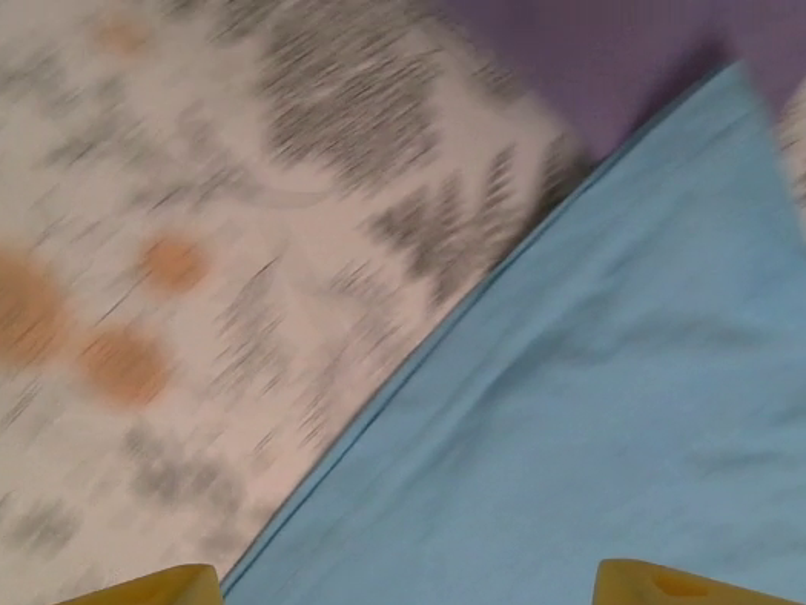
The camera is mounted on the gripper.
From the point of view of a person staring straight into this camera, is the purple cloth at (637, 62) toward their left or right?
left
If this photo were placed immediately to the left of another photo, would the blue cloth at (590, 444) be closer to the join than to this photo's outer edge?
yes
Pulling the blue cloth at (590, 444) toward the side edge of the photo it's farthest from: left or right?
left
